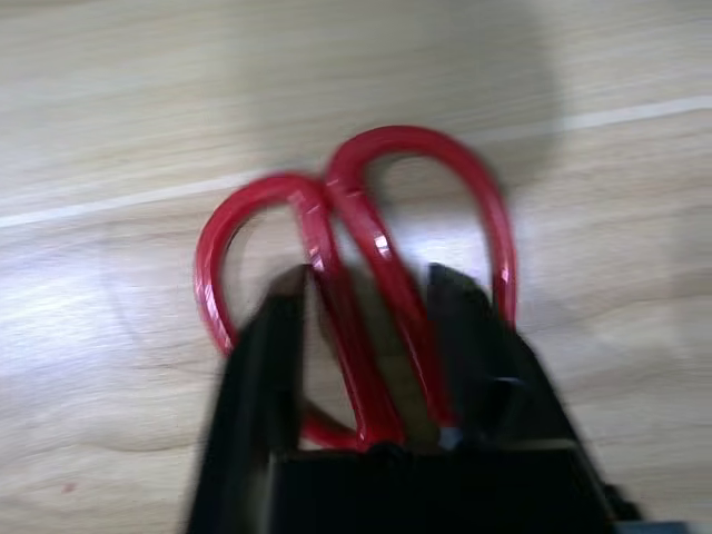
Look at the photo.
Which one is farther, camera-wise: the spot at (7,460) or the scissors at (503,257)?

The spot at (7,460)

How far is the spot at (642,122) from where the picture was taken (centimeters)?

Approx. 12.8 cm

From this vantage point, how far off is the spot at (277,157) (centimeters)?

Approx. 13.7 cm

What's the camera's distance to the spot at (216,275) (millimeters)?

Approx. 137 mm

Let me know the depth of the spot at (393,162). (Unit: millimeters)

Approx. 136 mm

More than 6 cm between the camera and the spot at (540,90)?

Yes

